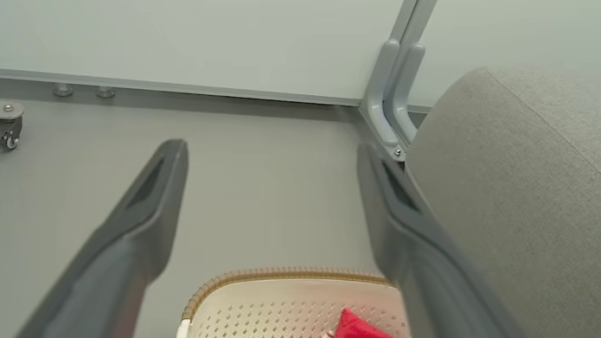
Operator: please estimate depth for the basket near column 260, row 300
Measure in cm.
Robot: 49.7 cm.
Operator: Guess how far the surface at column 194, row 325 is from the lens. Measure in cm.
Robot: 43.1 cm.
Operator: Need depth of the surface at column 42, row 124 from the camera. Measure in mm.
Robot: 770 mm.
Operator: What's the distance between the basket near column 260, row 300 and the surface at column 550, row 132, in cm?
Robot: 40.0 cm.
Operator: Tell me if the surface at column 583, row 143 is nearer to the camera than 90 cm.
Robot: Yes.
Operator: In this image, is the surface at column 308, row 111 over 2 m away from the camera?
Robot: No.
